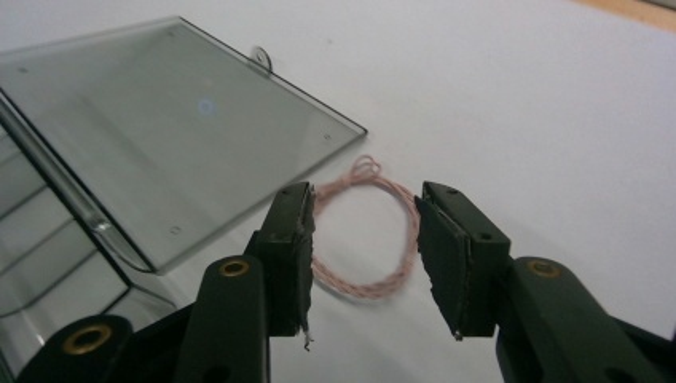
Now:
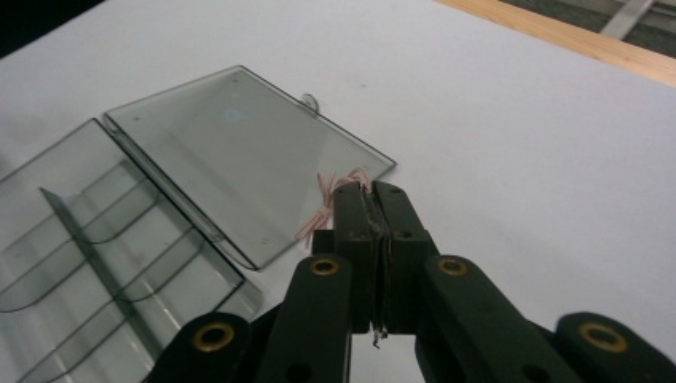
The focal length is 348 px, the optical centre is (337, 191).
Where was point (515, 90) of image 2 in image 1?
[515, 47]
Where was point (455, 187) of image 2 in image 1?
[442, 162]
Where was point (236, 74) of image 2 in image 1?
[174, 27]
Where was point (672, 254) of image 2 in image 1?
out of view
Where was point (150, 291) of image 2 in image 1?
[19, 305]
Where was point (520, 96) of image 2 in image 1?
[521, 54]
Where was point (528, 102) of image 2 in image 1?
[531, 62]
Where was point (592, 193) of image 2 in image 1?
[617, 170]
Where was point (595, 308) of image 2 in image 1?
[634, 321]
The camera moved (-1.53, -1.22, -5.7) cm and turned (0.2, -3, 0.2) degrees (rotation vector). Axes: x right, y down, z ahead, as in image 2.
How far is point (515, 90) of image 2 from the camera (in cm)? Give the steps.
Same point in image 1: (515, 47)
Lens distortion: small
Without the rotation = (515, 47) rotated by (-0.2, 3, -0.2) degrees = (538, 44)
Parallax in y = 44 - 90 = -46 px
Pixels from centre = 44 - 191 = -147 px
Depth = (focal length × move down - pixels from centre × move ahead) / parallax = (348 × (-1.22) - (-147) × (-5.7)) / (-46) = (-424.56 - 837.9) / (-46) = -1262.46 / (-46) = 27.4 cm
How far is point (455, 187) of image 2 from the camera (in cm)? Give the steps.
Same point in image 1: (442, 162)
Lens distortion: small
Without the rotation = (442, 162) rotated by (-0.2, 3, -0.2) degrees = (462, 162)
Parallax in y = 162 - 187 = -25 px
Pixels from centre = 162 - 191 = -29 px
Depth = (focal length × move down - pixels from centre × move ahead) / parallax = (348 × (-1.22) - (-29) × (-5.7)) / (-25) = (-424.56 - 165.3) / (-25) = -589.86 / (-25) = 23.6 cm
